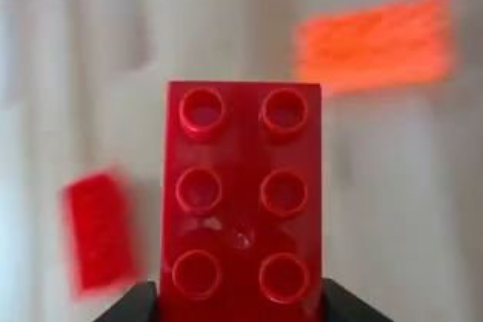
If you're looking at the orange block seen at [374, 48] in the image and want to look at the red block seen at [240, 233] next, which way do you shift your gaze, right or left?
left
Would pulling the red block seen at [240, 233] toward the orange block seen at [374, 48] mean dragging it to the left in the image?
no
Someone ordered these by distance from the lens, farthest first: the red block seen at [240, 233], then the orange block seen at [374, 48]. Is that wrong or correct?
wrong
Suppose we store range-from-camera for the orange block seen at [374, 48] and the red block seen at [240, 233]. Which gets the minimum of the two ranges, the orange block seen at [374, 48] or the red block seen at [240, 233]?
the red block
